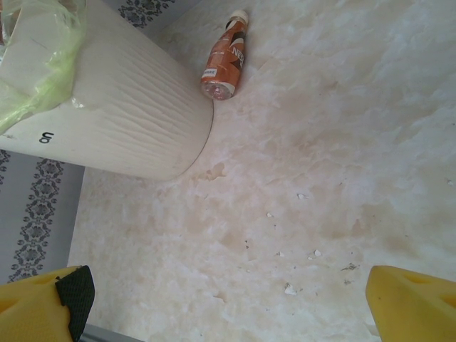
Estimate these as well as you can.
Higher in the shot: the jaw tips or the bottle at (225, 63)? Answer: the bottle at (225, 63)
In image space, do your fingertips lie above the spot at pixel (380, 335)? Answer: yes
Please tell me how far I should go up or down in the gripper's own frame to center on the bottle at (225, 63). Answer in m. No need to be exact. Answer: 0.04 up
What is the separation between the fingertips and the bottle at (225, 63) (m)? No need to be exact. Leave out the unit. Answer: 0.41
